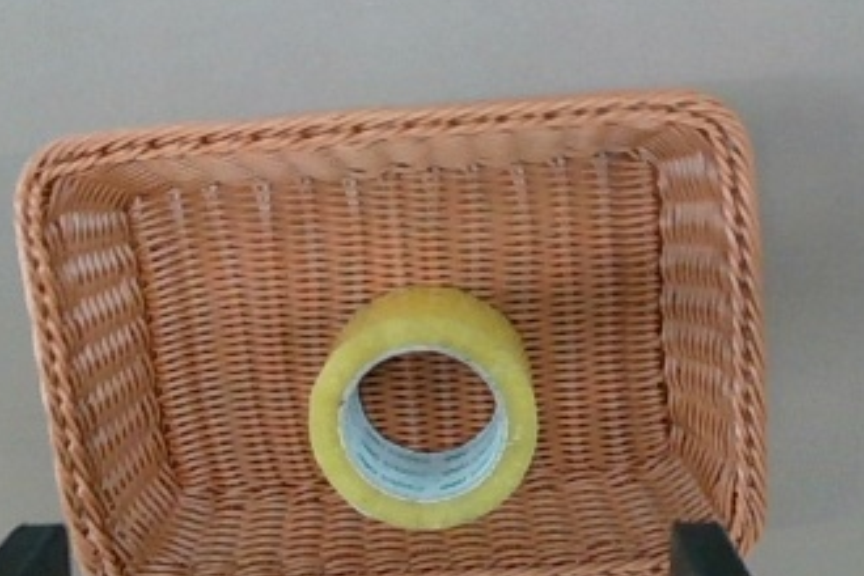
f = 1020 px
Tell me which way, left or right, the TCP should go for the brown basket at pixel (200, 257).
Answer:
left
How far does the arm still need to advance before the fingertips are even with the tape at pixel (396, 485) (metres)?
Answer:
0.33
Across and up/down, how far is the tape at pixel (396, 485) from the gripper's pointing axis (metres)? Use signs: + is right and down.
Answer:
[-0.01, 0.13]
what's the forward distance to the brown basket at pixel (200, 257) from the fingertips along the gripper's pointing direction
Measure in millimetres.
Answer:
370
